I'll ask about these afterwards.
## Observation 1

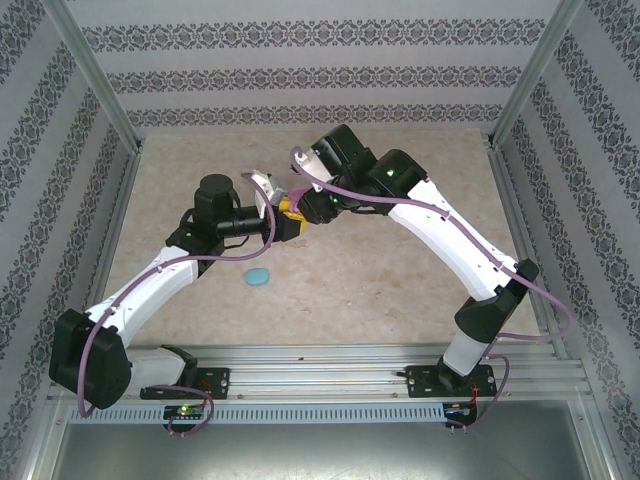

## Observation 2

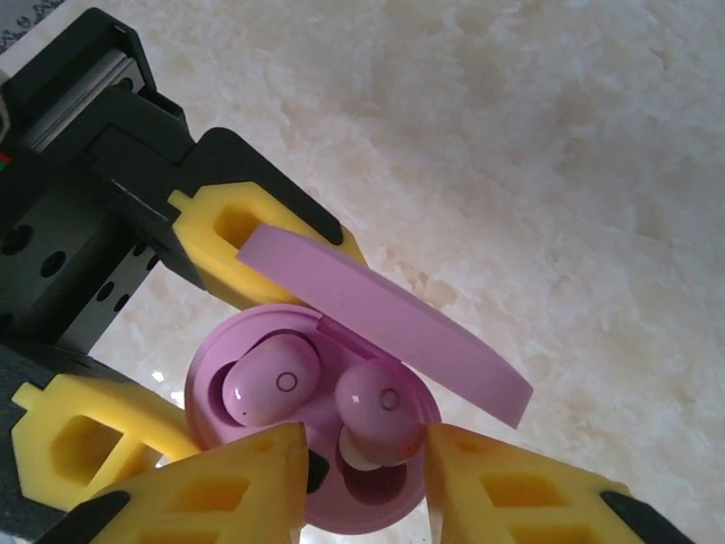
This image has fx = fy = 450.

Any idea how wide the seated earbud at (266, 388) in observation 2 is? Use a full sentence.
To fit around the seated earbud at (266, 388) in observation 2, the fingers should spread 1.5cm.

